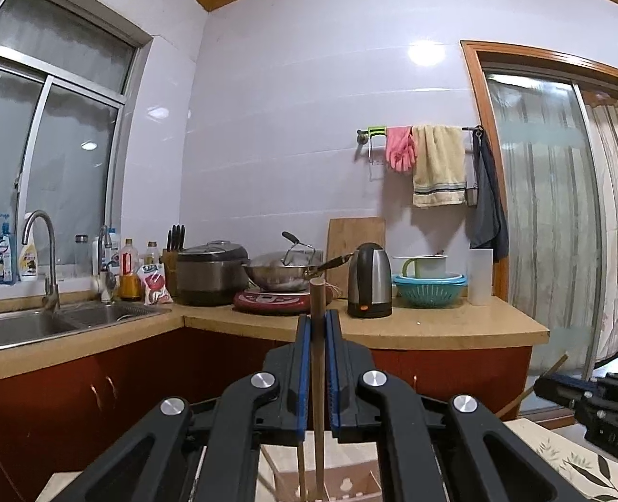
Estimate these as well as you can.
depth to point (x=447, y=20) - 43.9 inches
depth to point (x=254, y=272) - 41.6 inches
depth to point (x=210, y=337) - 35.6 inches
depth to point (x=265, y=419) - 2.6 inches
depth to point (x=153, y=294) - 42.3 inches
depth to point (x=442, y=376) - 26.1 inches
